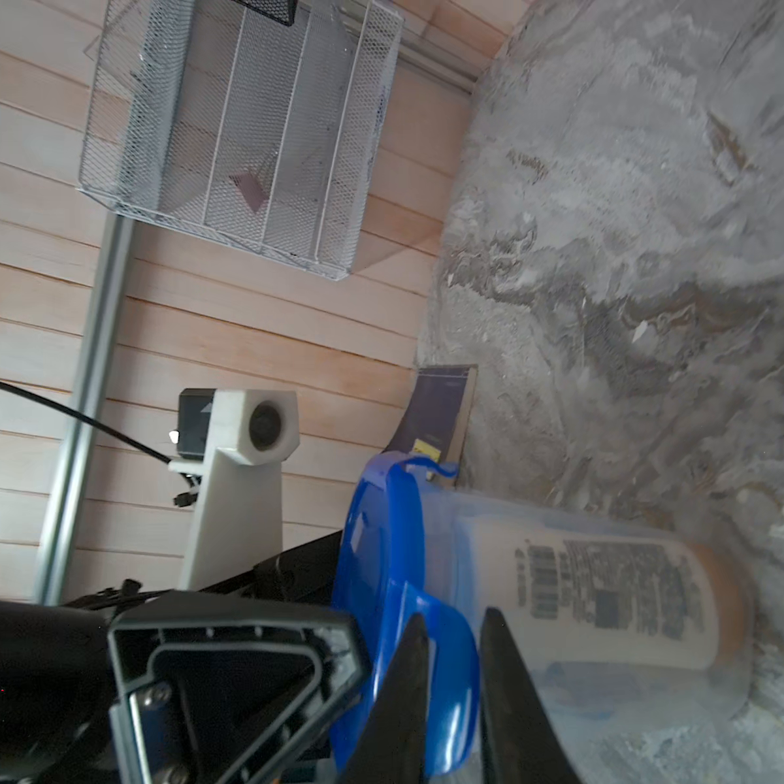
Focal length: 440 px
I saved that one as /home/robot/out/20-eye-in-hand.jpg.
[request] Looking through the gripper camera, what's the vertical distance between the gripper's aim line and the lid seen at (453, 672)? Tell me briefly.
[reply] Roughly 0.4 inches down.
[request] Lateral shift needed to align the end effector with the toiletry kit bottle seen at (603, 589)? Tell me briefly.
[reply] 1.8 inches right, more or less.
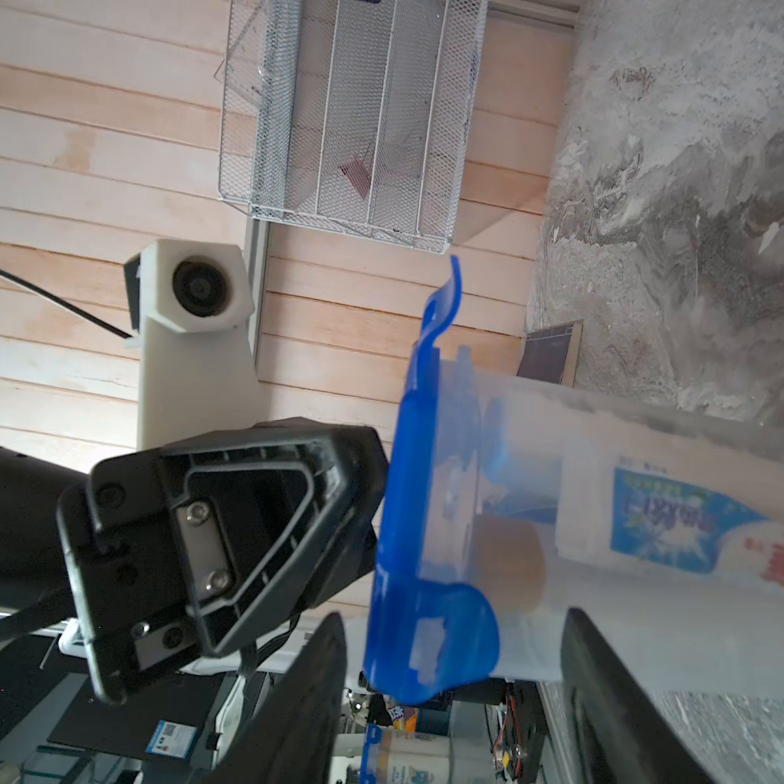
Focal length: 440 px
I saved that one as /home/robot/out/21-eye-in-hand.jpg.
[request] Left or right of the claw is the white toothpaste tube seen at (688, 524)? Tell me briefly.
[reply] Right!
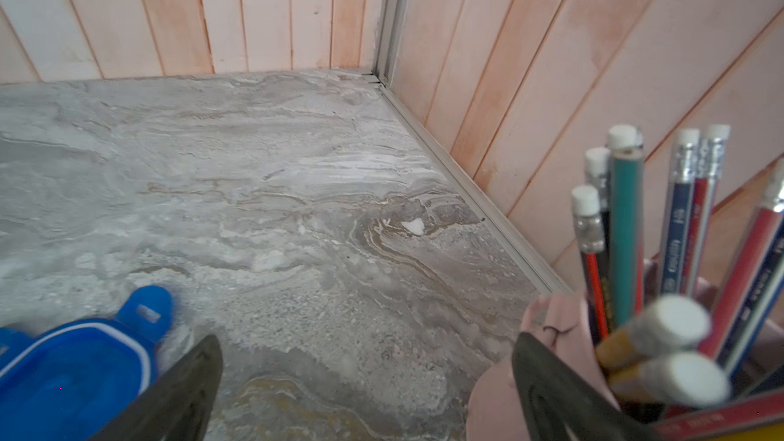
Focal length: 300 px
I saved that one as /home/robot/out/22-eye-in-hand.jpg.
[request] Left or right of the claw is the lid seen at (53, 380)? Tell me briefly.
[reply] I'm going with left.
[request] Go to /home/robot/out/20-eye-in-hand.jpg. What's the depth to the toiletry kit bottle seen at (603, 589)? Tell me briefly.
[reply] 5.4 inches or so.
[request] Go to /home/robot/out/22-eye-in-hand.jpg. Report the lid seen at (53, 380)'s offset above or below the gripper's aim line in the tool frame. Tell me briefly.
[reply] Target offset 3.1 inches down.
